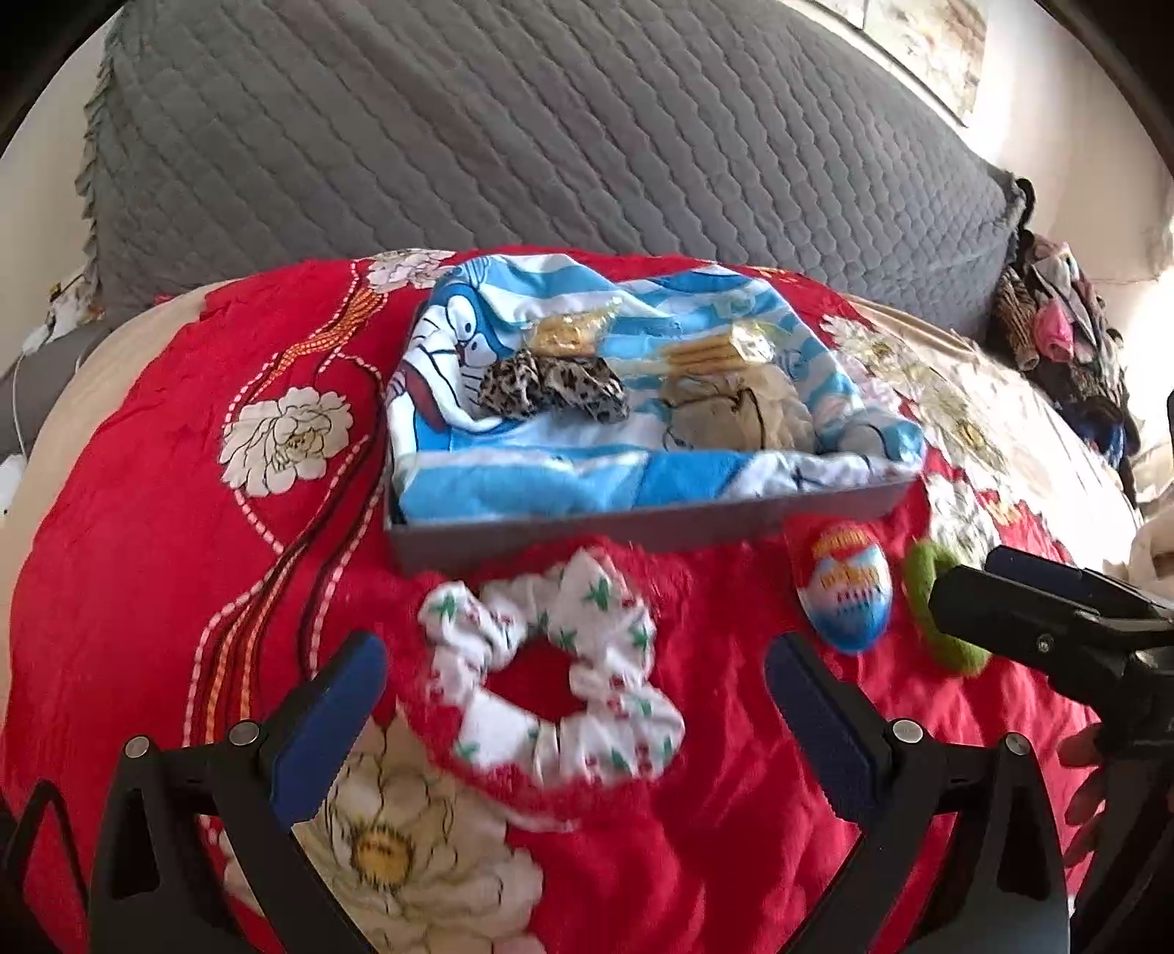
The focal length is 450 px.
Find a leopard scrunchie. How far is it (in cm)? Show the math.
Position in the image: (555, 388)
Edges: (480, 382), (624, 388)
Apparent size = sqrt((624 - 480)**2 + (388 - 382)**2) = 144 px
Actual size ~ 7.8 cm
Distance = focal length * actual size / apparent size = 450 * 7.8 / 144 = 24.4 cm
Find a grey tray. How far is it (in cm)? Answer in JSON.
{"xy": [646, 525], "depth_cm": 19.8}
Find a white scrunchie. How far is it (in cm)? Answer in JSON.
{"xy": [555, 678], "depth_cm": 16.4}
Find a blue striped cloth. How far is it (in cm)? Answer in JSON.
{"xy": [587, 478], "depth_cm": 18.3}
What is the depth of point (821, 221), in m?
0.61
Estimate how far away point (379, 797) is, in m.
0.13
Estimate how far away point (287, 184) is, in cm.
36.9
